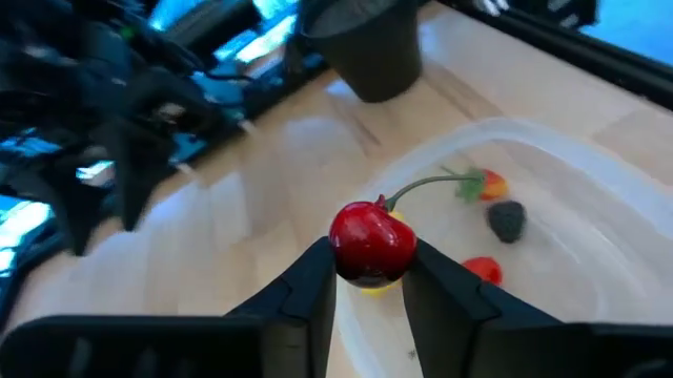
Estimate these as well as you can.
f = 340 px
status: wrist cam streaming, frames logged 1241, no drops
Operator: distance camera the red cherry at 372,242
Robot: Roughly 3.5 inches
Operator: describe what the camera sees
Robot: A black gripper holds a shiny red cherry with a green stem over a pale, translucent container with a few small fruit-like items in it, on a light wood table with a dark cup and blurry black equipment behind.
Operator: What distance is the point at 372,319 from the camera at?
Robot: Roughly 9.5 inches
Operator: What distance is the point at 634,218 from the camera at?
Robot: Roughly 7.9 inches
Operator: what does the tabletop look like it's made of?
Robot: It looks like light-coloured wood.
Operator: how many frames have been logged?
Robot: 1241 frames
